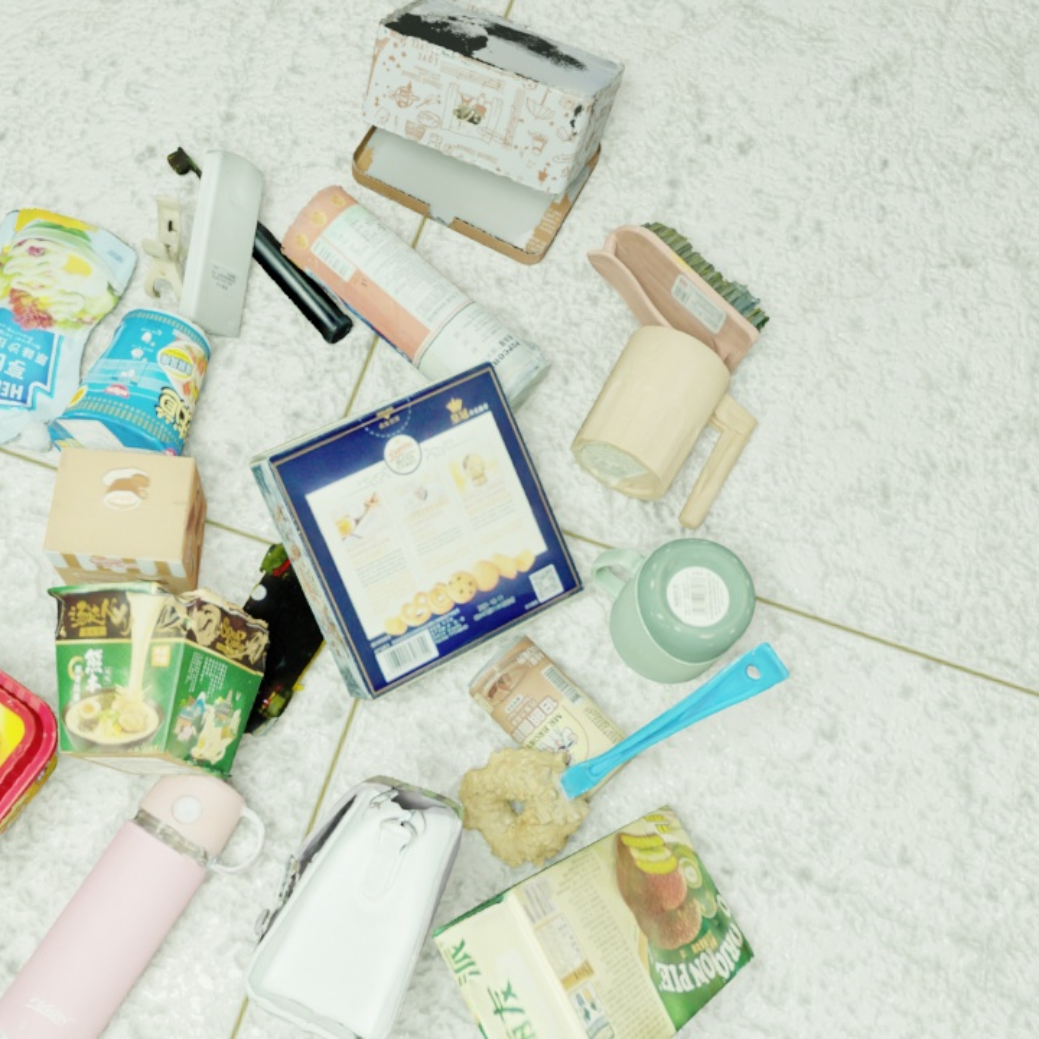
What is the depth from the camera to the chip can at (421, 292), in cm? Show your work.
Edges: (298, 215), (525, 399)
Real span across the line of sight ≈ 22.1 cm
Apparent span = √((525 - 298)² + (399 - 215)²) = 292 px
Focal length ≈ 1320 px
Depth = focal length · real span / apparent span = 1320 · 22.1 / 292 = 99.9 cm
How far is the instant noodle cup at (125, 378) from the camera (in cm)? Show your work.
Edges: (50, 423), (192, 422)
Real span across the line of sight ≈ 10.3 cm
Apparent span = √((192 - 50)² + (423 - 422)²) = 142 px
Depth = focal length · real span / apparent span = 1320 · 10.3 / 142 = 95.7 cm
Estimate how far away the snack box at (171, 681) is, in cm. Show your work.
Edges: (57, 681), (262, 681)
Real span across the line of sight ≈ 13.1 cm
Apparent span = 262 - 57 = 205 px
Depth = focal length · real span / apparent span = 1320 · 13.1 / 205 = 84.4 cm
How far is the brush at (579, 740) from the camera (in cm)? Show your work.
Edges: (494, 854), (768, 644)
Real span across the line of sight ≈ 22.0 cm
Apparent span = √((768 - 494)² + (854 - 644)²) = 345 px
Depth = focal length · real span / apparent span = 1320 · 22.0 / 345 = 84.2 cm
